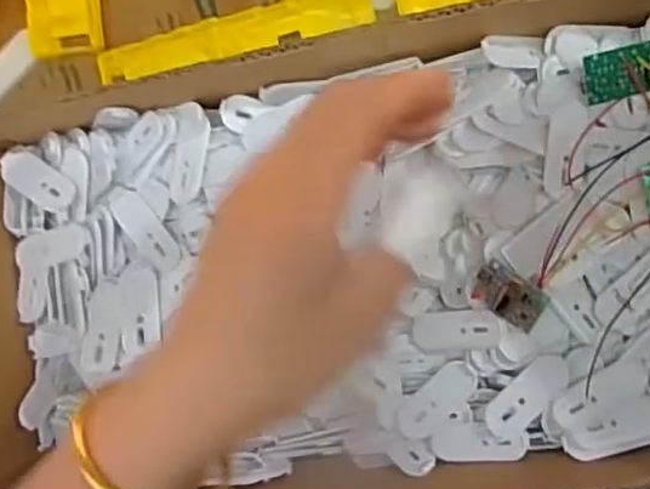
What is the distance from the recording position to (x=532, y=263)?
33.7 centimetres

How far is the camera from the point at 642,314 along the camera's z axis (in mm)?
334

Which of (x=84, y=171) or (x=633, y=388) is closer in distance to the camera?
(x=633, y=388)

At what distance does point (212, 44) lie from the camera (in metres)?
0.409

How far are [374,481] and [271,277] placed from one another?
192mm

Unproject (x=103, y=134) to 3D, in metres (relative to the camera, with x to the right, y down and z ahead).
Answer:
(-0.121, -0.061, 0.392)

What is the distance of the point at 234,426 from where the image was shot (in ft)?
0.766

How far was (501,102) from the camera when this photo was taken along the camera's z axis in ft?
1.099

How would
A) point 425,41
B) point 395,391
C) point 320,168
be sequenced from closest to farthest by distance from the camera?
point 320,168
point 425,41
point 395,391

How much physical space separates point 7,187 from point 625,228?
1.093ft

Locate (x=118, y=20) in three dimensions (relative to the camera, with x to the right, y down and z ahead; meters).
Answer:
(-0.127, -0.140, 0.435)

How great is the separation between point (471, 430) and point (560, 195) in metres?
0.129

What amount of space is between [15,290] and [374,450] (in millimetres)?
217

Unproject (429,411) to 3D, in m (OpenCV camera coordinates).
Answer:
(0.055, 0.087, 0.363)

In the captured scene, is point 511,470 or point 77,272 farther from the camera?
point 77,272

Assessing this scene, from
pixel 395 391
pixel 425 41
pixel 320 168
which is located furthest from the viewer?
pixel 395 391

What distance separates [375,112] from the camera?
0.717ft

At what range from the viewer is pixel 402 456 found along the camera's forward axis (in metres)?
0.370

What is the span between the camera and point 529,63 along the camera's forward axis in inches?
12.93

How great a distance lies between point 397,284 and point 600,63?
0.556 ft

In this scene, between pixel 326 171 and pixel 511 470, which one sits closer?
pixel 326 171

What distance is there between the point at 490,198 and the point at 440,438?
0.128 meters

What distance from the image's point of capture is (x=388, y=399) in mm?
369
